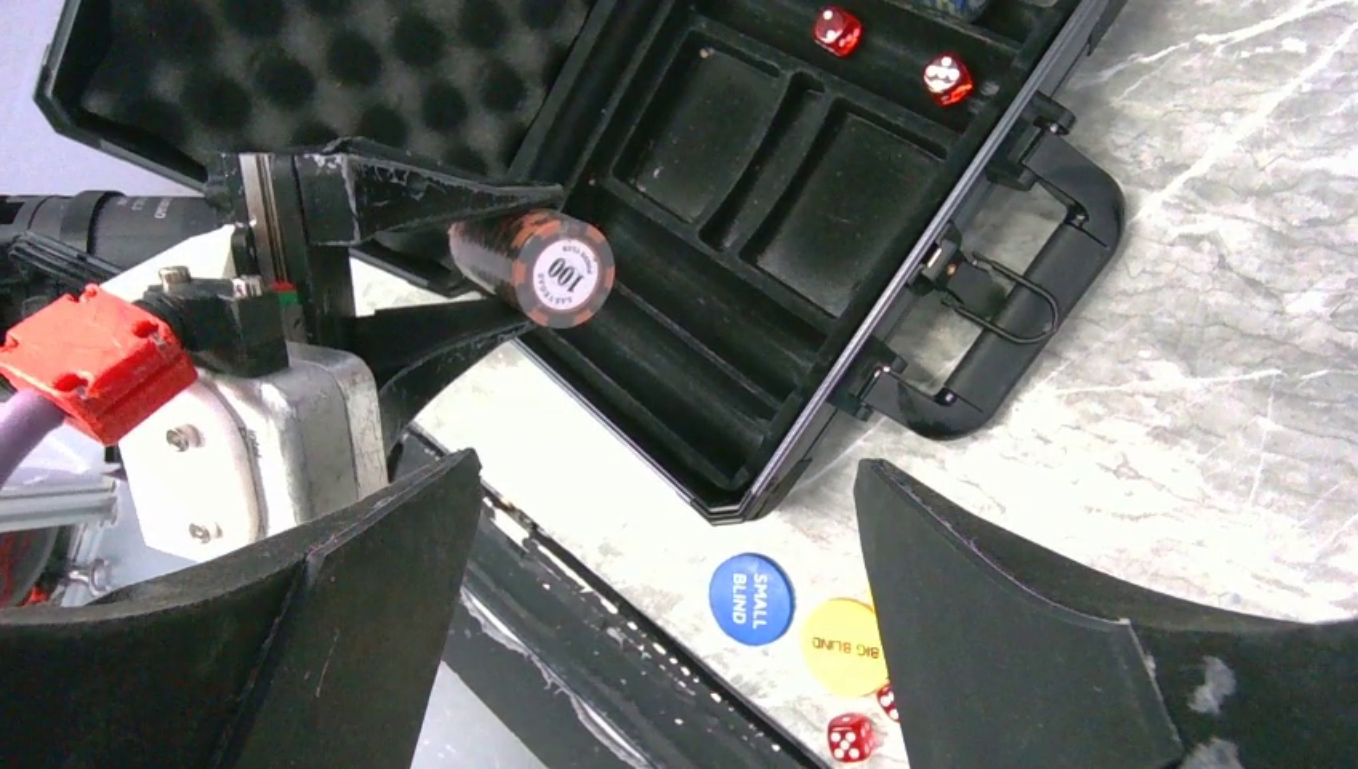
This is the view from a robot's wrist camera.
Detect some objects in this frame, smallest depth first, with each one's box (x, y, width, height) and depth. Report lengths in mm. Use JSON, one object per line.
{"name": "red die", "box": [922, 53, 52, 54], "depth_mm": 322}
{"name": "red die", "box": [814, 6, 49, 52], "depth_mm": 351}
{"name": "yellow big blind button", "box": [802, 599, 87, 98], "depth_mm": 355}
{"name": "black poker case", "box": [37, 0, 1089, 524], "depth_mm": 376}
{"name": "blue small blind button", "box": [709, 553, 85, 93], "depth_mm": 379}

